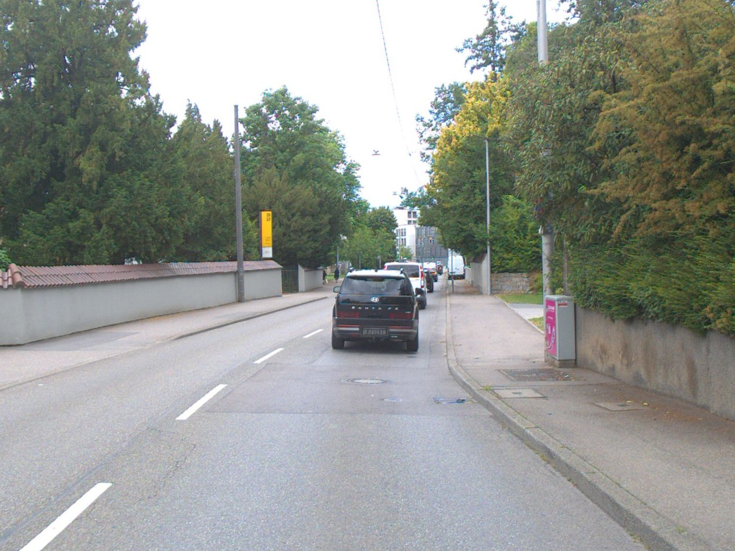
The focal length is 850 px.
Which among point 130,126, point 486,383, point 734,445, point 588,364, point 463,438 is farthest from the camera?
point 130,126

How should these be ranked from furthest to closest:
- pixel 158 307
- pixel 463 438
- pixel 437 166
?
1. pixel 437 166
2. pixel 158 307
3. pixel 463 438

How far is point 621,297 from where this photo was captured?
1106 cm

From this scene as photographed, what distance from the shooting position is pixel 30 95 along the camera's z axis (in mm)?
28685

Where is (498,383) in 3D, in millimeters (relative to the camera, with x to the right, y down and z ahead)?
(1856, 1458, 12040)

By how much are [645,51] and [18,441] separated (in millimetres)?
7314

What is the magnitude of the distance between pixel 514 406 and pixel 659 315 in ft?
6.68

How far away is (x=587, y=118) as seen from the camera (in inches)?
436

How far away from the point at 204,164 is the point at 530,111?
107 feet

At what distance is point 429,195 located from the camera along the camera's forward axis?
2048 inches

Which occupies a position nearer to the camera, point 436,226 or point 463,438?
point 463,438

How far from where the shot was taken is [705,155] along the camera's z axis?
28.5ft

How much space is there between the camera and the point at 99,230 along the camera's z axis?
28.8m

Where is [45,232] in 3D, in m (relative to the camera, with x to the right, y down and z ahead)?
(-10.48, -1.33, 27.33)

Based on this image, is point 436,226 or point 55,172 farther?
point 436,226

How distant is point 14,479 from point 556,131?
25.3ft

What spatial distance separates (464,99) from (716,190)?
41.8 m

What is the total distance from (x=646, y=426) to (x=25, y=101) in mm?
26851

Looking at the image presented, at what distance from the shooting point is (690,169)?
8.92 m

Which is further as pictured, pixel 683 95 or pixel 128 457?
pixel 683 95

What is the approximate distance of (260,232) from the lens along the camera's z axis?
194 feet

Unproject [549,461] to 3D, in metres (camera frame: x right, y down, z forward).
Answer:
(1.59, 1.55, 7.41)

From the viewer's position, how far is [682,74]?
337 inches
